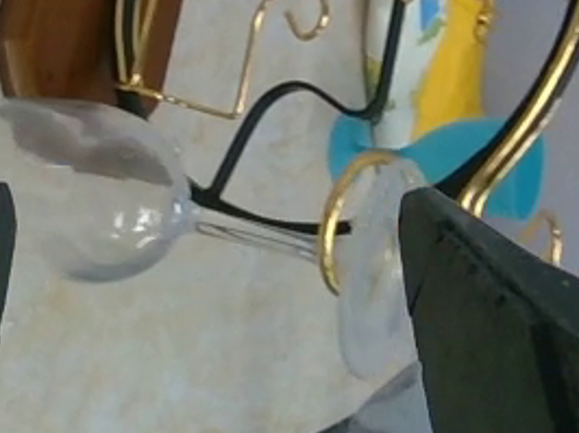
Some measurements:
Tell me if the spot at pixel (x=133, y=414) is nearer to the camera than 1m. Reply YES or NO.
YES.

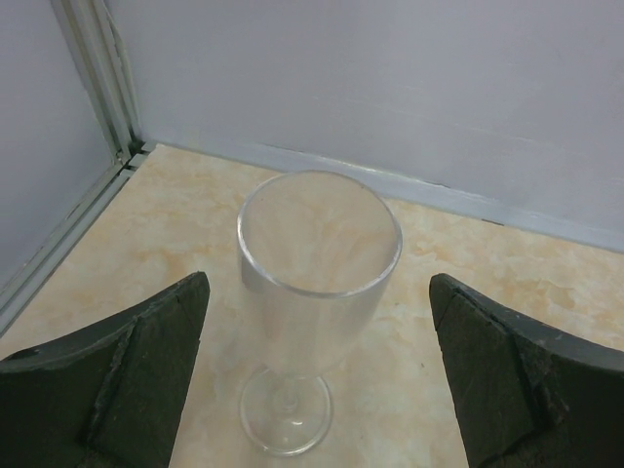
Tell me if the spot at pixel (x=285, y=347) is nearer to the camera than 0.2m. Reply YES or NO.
YES.

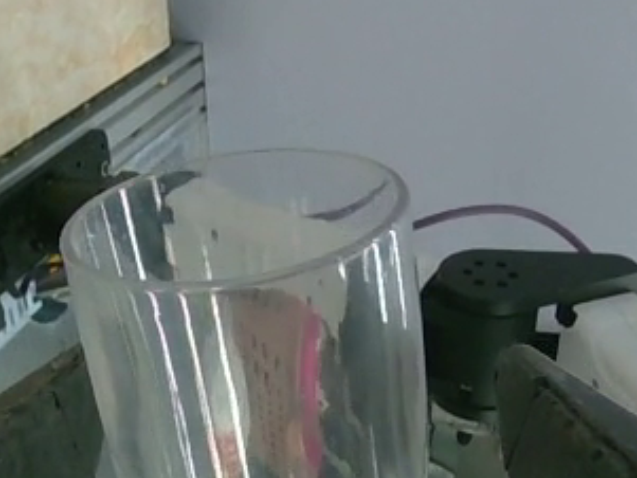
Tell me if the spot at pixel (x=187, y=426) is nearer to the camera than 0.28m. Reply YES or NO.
YES.

